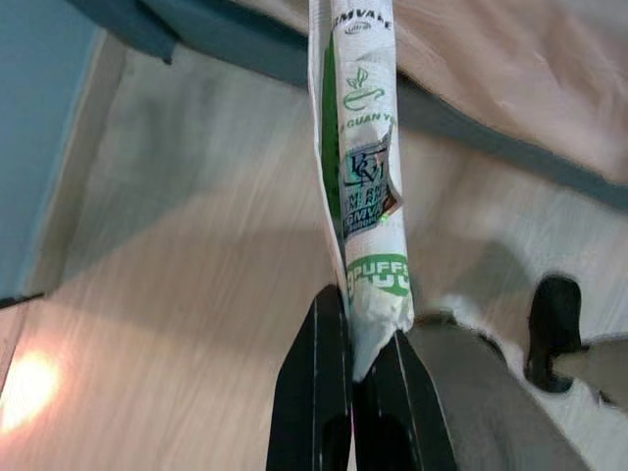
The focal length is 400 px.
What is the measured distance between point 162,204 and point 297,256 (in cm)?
24.6

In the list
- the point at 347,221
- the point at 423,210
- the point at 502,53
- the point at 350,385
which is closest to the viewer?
the point at 350,385

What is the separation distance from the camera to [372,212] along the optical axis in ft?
0.295

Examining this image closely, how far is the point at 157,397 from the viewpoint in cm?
72.6

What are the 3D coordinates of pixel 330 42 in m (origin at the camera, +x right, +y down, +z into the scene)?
(0.004, -0.058, 0.120)

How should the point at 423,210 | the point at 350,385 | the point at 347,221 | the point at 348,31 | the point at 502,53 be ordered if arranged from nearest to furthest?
the point at 350,385 < the point at 347,221 < the point at 348,31 < the point at 502,53 < the point at 423,210

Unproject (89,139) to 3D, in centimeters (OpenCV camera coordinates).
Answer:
(-36.5, -15.2, 63.6)

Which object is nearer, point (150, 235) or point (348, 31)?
point (348, 31)

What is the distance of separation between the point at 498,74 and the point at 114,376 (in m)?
0.771

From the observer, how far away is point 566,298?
623mm

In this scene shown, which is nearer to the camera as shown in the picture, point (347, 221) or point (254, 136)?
point (347, 221)

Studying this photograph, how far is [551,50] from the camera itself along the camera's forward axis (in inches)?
10.73

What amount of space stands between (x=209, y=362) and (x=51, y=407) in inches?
12.85

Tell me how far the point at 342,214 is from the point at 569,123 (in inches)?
12.43

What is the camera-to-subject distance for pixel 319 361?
0.239ft

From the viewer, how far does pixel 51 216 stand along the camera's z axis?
61.7 centimetres

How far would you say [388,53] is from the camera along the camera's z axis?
0.378 feet

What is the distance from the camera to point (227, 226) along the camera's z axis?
683mm

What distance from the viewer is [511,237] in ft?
2.100

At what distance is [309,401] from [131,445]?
2.758 ft

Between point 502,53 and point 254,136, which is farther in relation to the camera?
point 254,136

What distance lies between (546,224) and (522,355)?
21.6cm

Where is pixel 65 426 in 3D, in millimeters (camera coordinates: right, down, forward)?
(-477, 363, 750)
